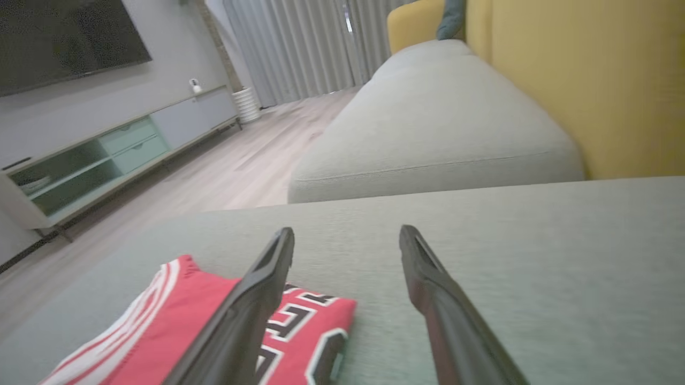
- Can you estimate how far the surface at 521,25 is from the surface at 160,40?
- 10 ft
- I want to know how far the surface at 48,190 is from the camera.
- 5 ft
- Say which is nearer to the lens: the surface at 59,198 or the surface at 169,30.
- the surface at 59,198
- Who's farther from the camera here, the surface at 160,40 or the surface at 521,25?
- the surface at 160,40
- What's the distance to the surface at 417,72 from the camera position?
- 3 ft
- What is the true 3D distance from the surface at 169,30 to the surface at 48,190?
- 7 ft
